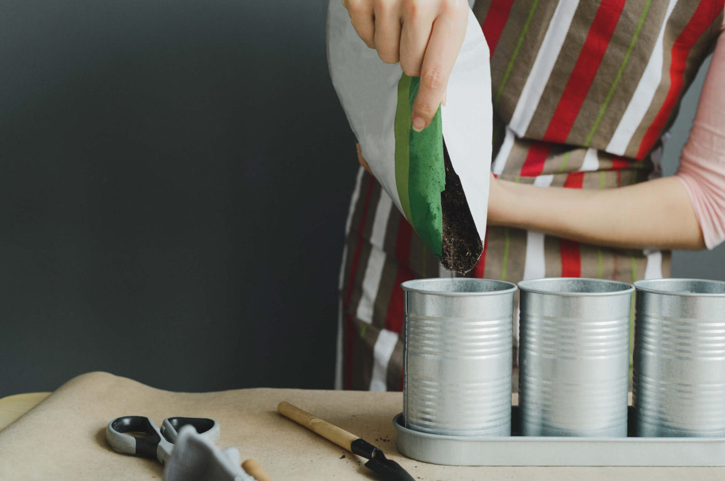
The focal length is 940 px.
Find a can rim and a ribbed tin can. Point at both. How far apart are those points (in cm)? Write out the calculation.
Can rim: pixel (460, 280), depth ≈ 83.8 cm
Ribbed tin can: pixel (458, 357), depth ≈ 76.6 cm
Difference in the image plane ≈ 5.9 cm
Depth difference = 83.8 − 76.6 = 7.2 cm
Straight-line distance = √(difference in the image plane² + depth difference²) = √(5.9² + 7.2²) = 9.3 cm
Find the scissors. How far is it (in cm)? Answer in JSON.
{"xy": [152, 436], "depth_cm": 80.3}
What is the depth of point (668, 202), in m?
1.09
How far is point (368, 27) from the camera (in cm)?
80.1
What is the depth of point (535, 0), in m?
1.08
